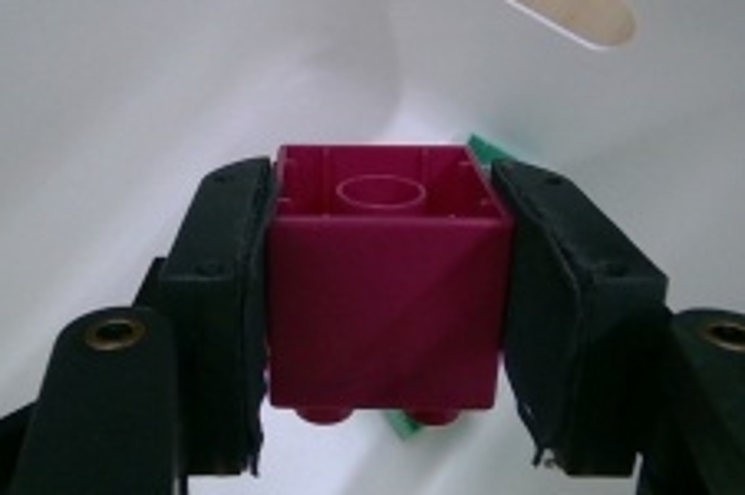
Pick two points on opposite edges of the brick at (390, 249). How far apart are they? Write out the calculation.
Physical size ≈ 3.5 cm
Opposite edges: (390, 146), (390, 407)
Apparent size = 407 - 146 = 261 px
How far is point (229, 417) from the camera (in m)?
0.07
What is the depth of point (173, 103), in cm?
27.2
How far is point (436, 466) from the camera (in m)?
0.26
